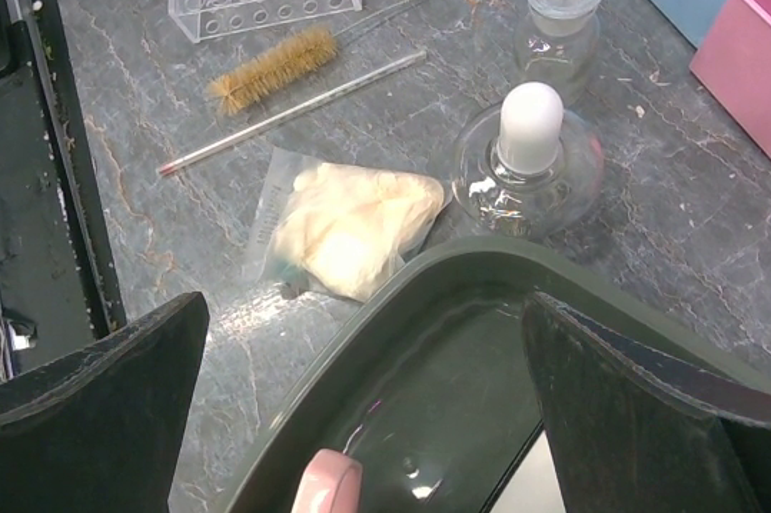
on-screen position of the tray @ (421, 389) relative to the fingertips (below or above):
below
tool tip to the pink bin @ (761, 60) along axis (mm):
162
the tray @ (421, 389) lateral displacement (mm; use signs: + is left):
-31
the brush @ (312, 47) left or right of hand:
left
